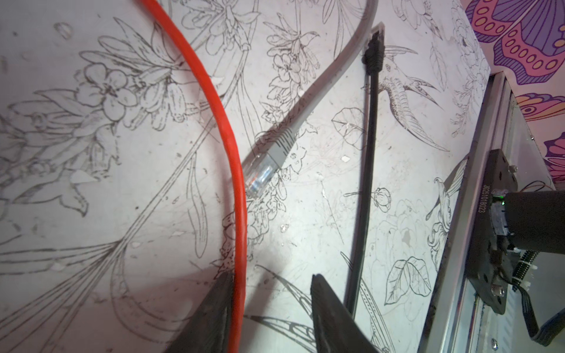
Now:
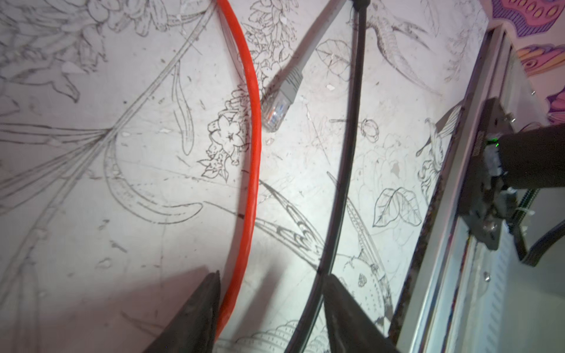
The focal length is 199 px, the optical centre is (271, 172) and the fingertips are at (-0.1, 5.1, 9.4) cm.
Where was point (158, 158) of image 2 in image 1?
[169, 266]
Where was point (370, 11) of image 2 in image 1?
[383, 73]
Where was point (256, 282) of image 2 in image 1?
out of view
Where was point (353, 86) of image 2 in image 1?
[366, 153]
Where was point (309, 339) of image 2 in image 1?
out of view
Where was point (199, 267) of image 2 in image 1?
out of view
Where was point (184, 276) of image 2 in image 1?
out of view
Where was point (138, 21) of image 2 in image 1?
[155, 114]
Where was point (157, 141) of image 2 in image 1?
[169, 247]
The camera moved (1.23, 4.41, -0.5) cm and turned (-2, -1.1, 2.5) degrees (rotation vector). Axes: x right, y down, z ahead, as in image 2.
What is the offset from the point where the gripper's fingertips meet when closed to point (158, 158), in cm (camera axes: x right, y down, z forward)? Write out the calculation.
In image 1: (169, 266)
Lens distortion: small
With the camera's turn undone = (169, 266) rotated by (2, 1.1, -2.5) degrees = (179, 261)
Parallax in y = 261 - 158 = 103 px
Pixels from centre = 261 - 172 = 89 px
Depth = (focal length * move down - pixels from centre * move ahead) / parallax = (199 * 4.41 - 89 * (-0.5)) / 103 = (877.59 - (-44.5)) / 103 = 922.09 / 103 = 9.0 cm
Right of the camera = (x - centre x) * depth / focal length = (158 - 271) * 9.0 / 199 = -5.1 cm
Down from the camera = (y - centre y) * depth / focal length = (158 - 172) * 9.0 / 199 = -0.6 cm
Offset = (right, down, depth) - fingertips = (-5.1, -0.6, 9.0) - (-0.1, 5.1, 9.4) = (-5.0, -5.7, -0.4) cm
Would the fingertips close on that exact spot? no
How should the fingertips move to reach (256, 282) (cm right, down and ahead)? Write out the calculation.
In image 1: out of view, so can't triangulate
Depth ≈ 10.9 cm
Right of the camera ≈ -0.8 cm
Down from the camera ≈ 5.6 cm
Offset = (right, down, depth) - fingertips = (-0.8, 5.6, 10.9) - (-0.1, 5.1, 9.4) = (-0.7, 0.5, 1.5) cm
Would the fingertips close on that exact spot? maybe
